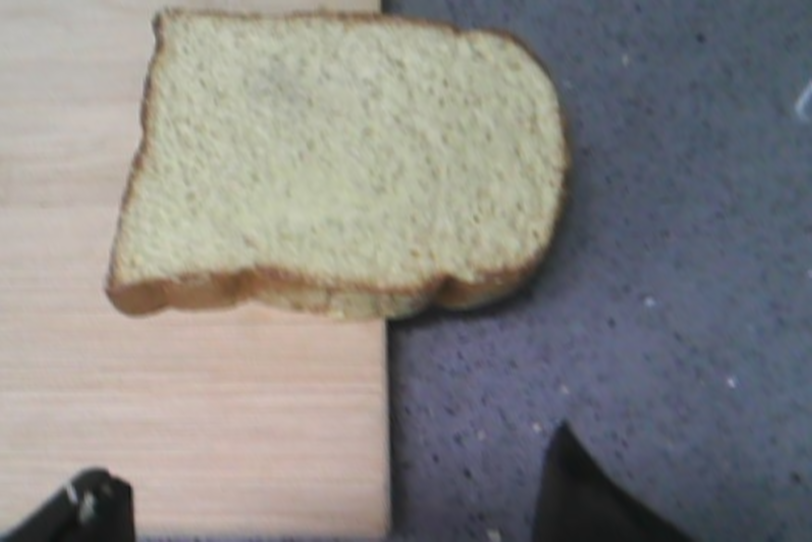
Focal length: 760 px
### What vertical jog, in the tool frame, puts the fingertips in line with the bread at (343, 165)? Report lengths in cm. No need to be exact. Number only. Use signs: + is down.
-3

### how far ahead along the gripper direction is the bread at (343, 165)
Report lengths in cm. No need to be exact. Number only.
15

